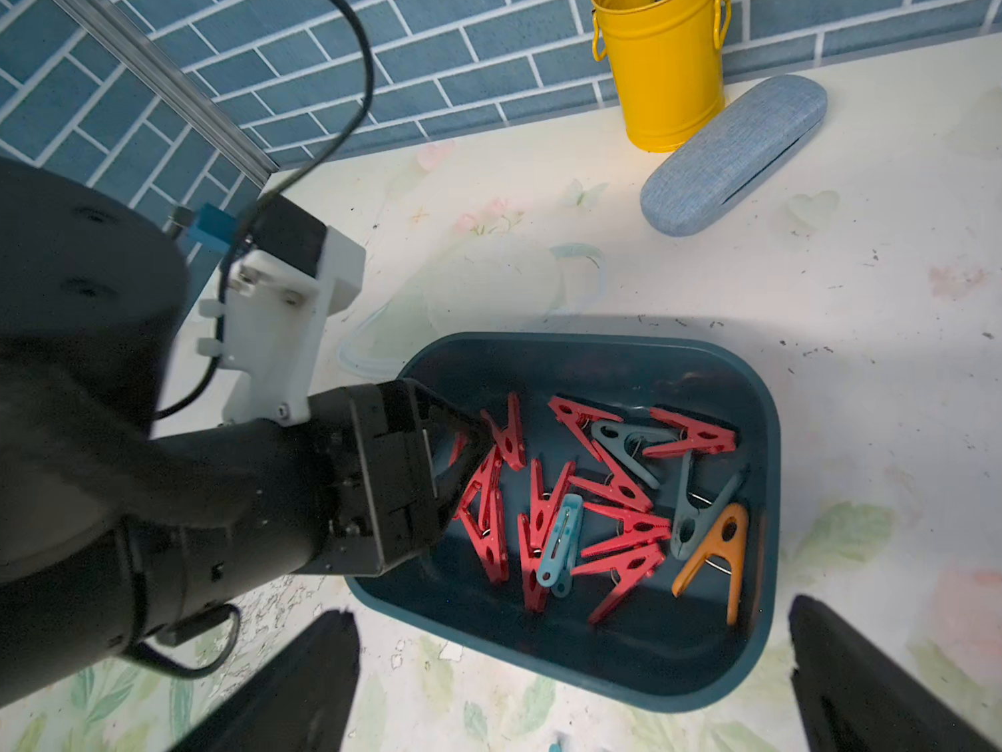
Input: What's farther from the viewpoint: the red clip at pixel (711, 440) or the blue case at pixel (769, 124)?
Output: the blue case
